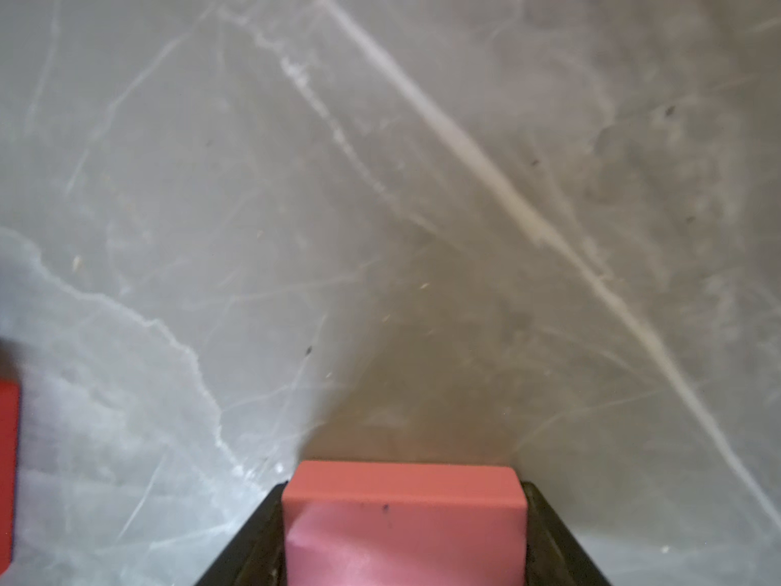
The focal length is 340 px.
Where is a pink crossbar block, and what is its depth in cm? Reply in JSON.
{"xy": [412, 534], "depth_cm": 8.0}
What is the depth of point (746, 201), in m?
0.085
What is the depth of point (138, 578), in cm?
10.8
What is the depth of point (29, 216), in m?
0.093
